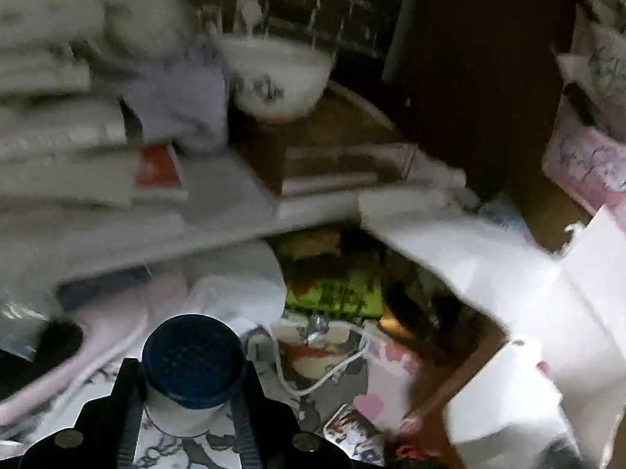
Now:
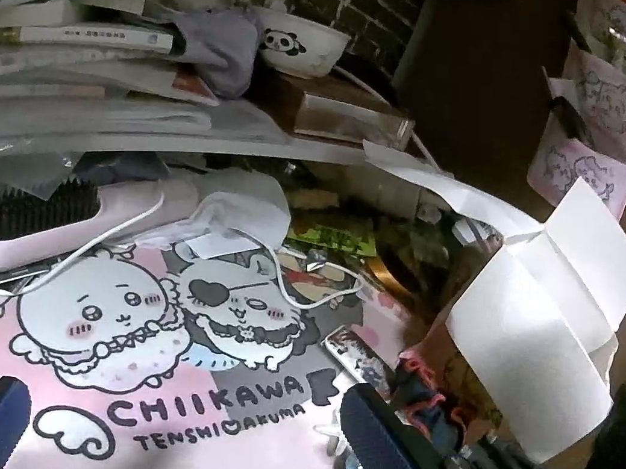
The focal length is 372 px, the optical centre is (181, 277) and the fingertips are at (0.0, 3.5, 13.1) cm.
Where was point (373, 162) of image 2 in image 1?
[371, 225]
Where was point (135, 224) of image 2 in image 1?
[123, 345]
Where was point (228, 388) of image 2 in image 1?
out of view
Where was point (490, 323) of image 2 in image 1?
[488, 419]
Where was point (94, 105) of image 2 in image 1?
[56, 232]
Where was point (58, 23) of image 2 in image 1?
out of view
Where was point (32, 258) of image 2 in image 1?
[33, 406]
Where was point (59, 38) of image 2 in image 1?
[2, 153]
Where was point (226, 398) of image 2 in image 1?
out of view
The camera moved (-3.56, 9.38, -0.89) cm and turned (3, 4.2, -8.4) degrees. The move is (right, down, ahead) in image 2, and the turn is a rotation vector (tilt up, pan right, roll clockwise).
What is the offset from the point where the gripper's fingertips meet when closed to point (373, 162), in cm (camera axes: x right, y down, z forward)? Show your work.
In image 1: (371, 225)
Lens distortion: too large to triangulate
Depth by eye ~ 27.5 cm
Right of the camera ~ 16.4 cm
Down from the camera ~ -9.7 cm
Offset = (right, down, depth) - fingertips = (16.4, -9.7, 27.5) - (0.0, 3.5, 13.1) = (16.4, -13.2, 14.4) cm
Would closing now pinch that exact spot? no
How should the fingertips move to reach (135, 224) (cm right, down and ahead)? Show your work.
In image 1: (123, 345)
Lens distortion: small
With the camera's turn undone = (123, 345) rotated by (-3, -4.2, 8.4) degrees = (83, 355)
Parallax in y = 355 - 224 = 131 px
Pixels from centre = 355 - 277 = 78 px
Depth = (focal length * move down - pixels from centre * move ahead) / parallax = (372 * 9.38 - 78 * (-0.89)) / 131 = (3489.36 - (-69.42)) / 131 = 3558.78 / 131 = 27.2 cm
Right of the camera = (x - centre x) * depth / focal length = (135 - 181) * 27.2 / 372 = -3.4 cm
Down from the camera = (y - centre y) * depth / focal length = (224 - 277) * 27.2 / 372 = -3.9 cm
Offset = (right, down, depth) - fingertips = (-3.4, -3.9, 27.2) - (0.0, 3.5, 13.1) = (-3.4, -7.4, 14.1) cm
Would closing now pinch that exact spot? no
